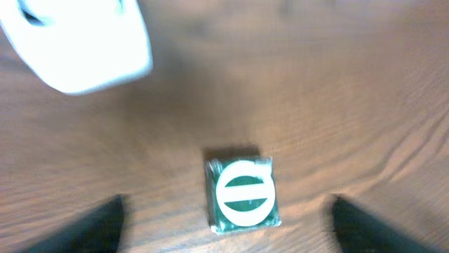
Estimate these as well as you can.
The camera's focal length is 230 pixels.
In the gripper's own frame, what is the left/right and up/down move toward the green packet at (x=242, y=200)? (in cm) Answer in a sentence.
Shift 1.5 cm to the right and 7.8 cm down.
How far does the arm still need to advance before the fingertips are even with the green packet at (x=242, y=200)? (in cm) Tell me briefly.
8.4 cm forward.
